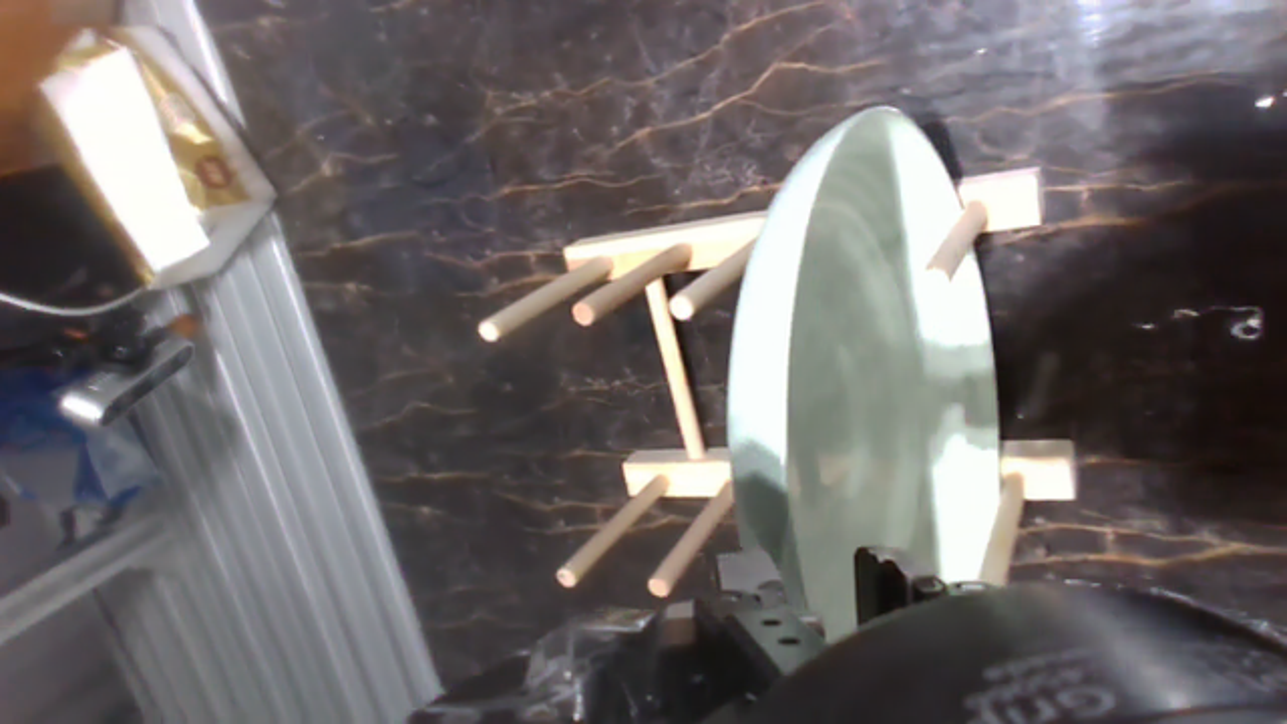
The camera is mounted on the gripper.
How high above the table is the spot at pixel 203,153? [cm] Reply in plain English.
It's 3.5 centimeters up.

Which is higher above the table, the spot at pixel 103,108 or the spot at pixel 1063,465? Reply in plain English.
The spot at pixel 103,108 is higher.

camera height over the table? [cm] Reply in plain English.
The camera is at 37.6 centimeters.

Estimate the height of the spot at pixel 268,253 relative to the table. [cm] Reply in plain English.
Its height is 0.0 centimeters.

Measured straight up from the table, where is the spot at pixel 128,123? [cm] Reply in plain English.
Its height is 5.1 centimeters.

